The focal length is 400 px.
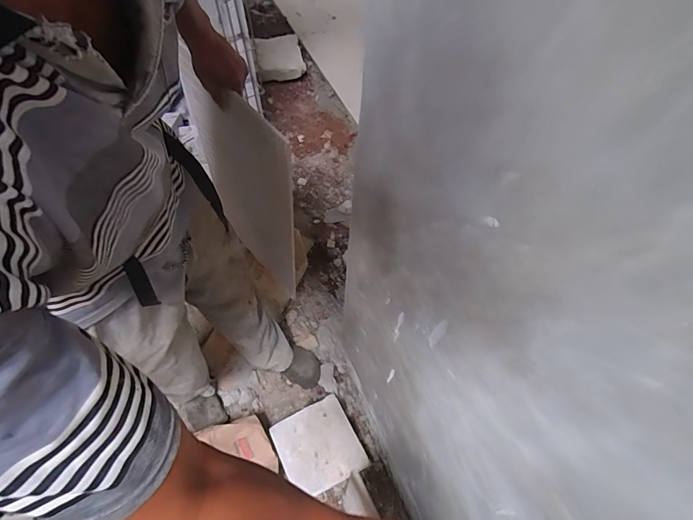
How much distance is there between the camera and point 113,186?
30.5 centimetres

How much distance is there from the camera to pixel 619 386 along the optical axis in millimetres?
248

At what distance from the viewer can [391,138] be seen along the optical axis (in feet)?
1.334

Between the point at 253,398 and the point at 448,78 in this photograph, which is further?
the point at 253,398

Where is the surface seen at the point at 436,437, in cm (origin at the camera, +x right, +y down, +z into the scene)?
(13.6, 27.2, 61.8)

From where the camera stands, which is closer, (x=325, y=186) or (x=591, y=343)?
(x=591, y=343)

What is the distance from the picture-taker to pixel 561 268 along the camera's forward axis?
0.843 ft

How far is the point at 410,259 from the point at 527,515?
292 mm

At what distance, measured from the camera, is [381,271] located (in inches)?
22.88

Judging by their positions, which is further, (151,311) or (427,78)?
(151,311)

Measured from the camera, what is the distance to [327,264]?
1.343 m

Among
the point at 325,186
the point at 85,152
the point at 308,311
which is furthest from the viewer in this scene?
the point at 325,186

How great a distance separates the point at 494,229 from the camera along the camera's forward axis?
1.004 ft

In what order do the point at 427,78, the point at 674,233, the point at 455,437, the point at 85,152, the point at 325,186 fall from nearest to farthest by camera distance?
the point at 674,233 < the point at 85,152 < the point at 427,78 < the point at 455,437 < the point at 325,186

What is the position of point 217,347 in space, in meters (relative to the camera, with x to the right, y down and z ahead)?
(-0.399, 0.270, 1.200)

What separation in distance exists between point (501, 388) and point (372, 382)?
57.2 cm

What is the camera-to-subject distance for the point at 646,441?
0.243 m

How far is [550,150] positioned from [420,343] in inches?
13.79

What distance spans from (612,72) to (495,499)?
475mm

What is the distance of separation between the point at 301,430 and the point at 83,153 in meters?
0.953

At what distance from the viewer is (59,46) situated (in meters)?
0.173

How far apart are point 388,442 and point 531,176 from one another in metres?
0.881

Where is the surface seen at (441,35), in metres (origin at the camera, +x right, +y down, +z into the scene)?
(0.065, -0.155, 0.279)
